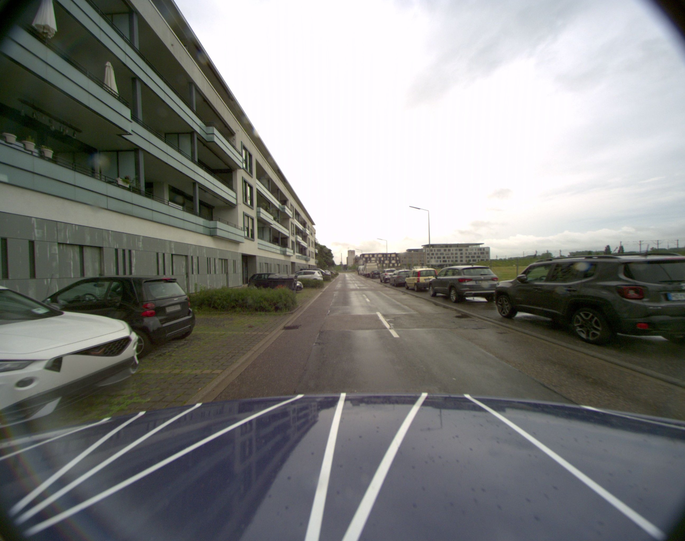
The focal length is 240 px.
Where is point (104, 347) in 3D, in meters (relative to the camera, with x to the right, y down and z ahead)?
(-2.95, 0.92, 2.97)

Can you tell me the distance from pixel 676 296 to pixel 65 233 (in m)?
16.2

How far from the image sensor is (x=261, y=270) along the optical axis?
1136 inches

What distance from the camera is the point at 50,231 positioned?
8217 mm

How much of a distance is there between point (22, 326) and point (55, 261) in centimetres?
785

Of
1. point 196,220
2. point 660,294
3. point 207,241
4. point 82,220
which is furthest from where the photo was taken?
point 207,241

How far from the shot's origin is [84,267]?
9.46m

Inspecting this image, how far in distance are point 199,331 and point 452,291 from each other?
380 inches

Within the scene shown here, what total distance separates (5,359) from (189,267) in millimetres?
14760

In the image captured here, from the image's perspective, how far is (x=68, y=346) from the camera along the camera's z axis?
109 inches

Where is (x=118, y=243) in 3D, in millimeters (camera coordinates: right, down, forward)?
(-10049, -1308, 10732)

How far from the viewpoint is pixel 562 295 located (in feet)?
16.9

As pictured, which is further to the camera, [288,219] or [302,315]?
[288,219]

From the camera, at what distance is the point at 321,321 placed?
804cm

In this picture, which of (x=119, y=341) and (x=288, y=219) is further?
(x=288, y=219)

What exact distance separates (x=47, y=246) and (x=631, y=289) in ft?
50.4

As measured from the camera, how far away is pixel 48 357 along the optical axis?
252cm

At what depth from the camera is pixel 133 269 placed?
37.5 ft

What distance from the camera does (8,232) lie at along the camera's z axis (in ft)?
23.7

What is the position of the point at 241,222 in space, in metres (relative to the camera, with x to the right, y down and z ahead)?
(-10.00, -4.90, 23.49)

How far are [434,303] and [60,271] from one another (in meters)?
14.8

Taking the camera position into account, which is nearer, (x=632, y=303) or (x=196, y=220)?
(x=632, y=303)

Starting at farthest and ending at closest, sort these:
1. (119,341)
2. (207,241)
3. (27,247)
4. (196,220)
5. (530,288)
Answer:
(207,241)
(196,220)
(27,247)
(530,288)
(119,341)
